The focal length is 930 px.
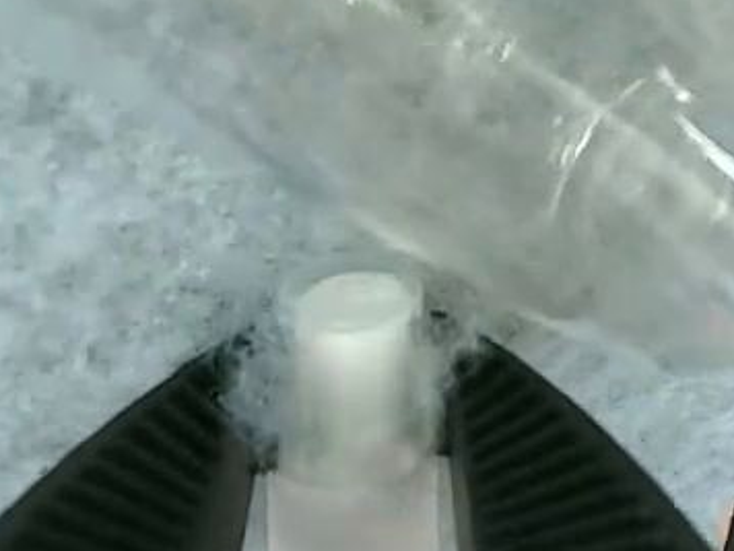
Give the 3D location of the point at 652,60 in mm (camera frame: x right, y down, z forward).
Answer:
(38, -28, 122)

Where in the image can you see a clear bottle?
(510, 108)

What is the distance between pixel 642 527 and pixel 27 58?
7.6 cm

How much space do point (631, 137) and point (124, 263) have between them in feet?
0.23

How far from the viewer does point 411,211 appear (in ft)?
0.40

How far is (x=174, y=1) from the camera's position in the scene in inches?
3.58

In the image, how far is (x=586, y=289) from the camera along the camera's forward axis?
147mm

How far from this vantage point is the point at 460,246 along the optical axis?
0.13m

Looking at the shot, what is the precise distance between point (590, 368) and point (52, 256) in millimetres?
95

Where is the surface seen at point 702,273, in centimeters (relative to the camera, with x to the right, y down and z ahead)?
(5.5, 0.0, 15.6)

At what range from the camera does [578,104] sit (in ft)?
0.40

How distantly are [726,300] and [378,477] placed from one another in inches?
3.09

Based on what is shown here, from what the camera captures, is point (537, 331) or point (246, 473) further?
point (537, 331)

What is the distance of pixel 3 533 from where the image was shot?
92 millimetres

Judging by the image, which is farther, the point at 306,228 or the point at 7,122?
the point at 306,228

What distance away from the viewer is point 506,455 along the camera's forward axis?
10.6 cm

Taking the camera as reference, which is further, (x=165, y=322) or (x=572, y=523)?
(x=165, y=322)

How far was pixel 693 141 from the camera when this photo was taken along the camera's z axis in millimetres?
135
